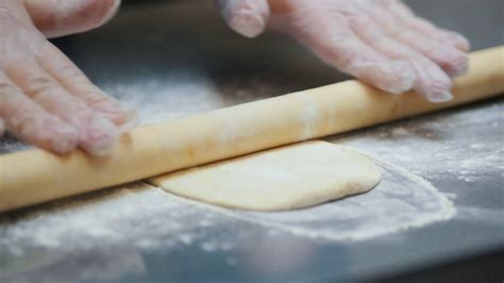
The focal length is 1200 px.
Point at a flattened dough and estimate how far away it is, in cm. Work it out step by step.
Position in the image: (276, 179)
Endpoints: (149, 181), (379, 170)
Size in pixels = sqrt((379 - 149)^2 + (181 - 170)^2) = 230 px
Actual size ≈ 15.0 cm
Depth = focal length * actual size / size in pixels = 1200 * 15.0 / 230 = 78.3 cm
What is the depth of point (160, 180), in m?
0.794
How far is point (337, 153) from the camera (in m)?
0.820
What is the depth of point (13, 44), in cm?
82.3
